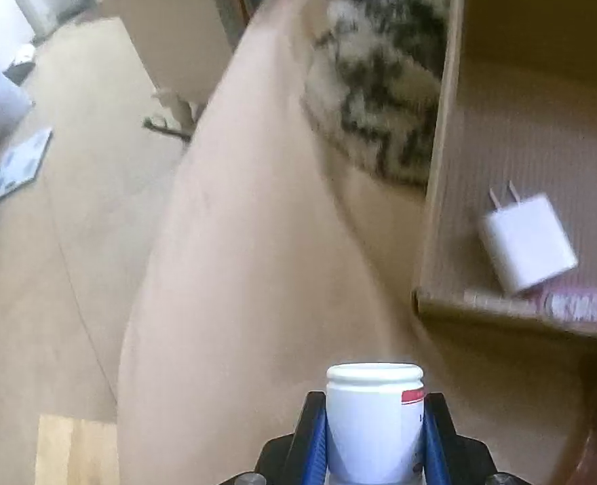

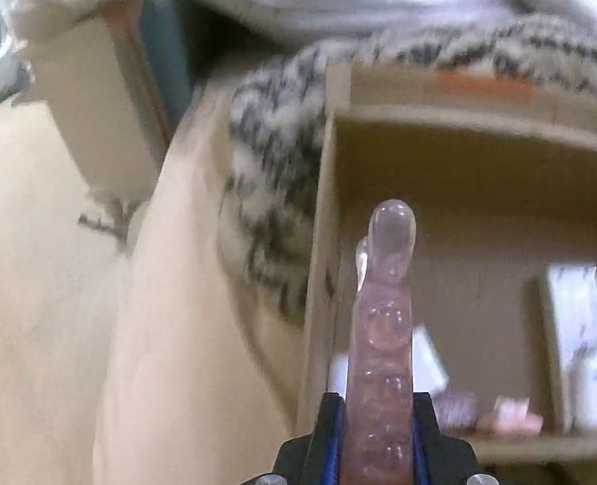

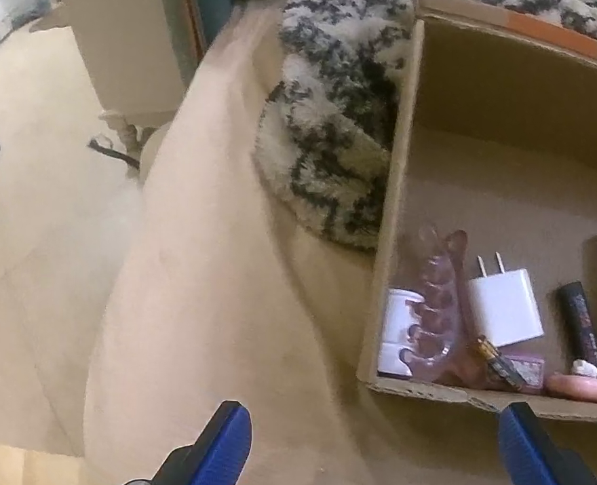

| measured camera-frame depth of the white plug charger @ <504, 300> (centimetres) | 22 |
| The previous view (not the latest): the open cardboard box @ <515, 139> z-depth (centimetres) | 23 |
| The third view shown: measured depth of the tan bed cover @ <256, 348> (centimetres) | 24 |
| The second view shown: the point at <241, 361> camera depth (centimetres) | 30 |
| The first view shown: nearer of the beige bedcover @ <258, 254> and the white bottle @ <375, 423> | white bottle |
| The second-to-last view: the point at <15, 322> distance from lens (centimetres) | 94 |
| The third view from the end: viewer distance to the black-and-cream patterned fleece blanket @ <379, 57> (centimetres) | 24 |
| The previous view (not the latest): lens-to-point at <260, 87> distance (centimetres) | 46 |
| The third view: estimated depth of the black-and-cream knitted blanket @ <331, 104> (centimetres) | 27 |
